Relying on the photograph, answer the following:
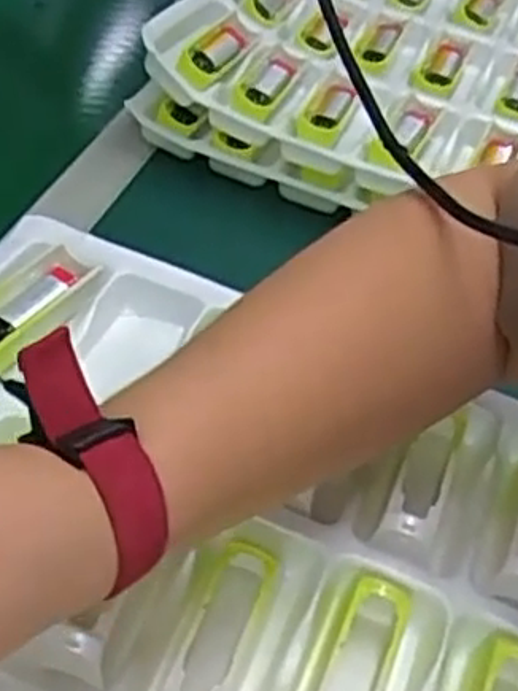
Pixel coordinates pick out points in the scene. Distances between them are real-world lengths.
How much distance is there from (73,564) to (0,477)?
0.098ft

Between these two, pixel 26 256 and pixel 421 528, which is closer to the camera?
pixel 421 528

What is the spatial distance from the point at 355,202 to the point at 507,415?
8.24 inches

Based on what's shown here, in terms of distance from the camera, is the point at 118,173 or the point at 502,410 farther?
the point at 118,173

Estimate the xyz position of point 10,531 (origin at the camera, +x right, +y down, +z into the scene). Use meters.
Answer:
(-0.060, 0.045, 0.238)

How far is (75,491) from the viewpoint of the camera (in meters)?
0.268

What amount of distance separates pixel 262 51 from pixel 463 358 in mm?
369

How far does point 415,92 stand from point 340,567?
0.401 meters

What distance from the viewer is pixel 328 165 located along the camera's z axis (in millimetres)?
623

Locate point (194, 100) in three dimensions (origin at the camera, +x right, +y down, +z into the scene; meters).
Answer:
(-0.042, -0.159, 0.641)

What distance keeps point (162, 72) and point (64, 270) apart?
197 millimetres

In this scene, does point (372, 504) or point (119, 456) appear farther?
point (372, 504)

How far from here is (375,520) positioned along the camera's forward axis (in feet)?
1.361

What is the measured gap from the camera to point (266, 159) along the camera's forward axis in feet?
2.092

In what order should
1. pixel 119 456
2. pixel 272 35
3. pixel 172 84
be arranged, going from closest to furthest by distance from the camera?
pixel 119 456 → pixel 172 84 → pixel 272 35

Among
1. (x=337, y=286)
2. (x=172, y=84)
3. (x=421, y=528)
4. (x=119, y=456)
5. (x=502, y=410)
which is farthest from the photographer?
(x=172, y=84)

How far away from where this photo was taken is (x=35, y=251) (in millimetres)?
494

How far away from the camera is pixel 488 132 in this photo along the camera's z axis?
2.169 ft

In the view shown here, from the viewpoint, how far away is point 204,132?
2.149ft

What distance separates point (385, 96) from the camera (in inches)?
26.77

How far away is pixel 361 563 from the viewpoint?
15.49 inches

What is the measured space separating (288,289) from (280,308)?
0.014 metres

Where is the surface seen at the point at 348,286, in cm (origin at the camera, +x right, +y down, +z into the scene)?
(3.2, -2.1, 36.4)
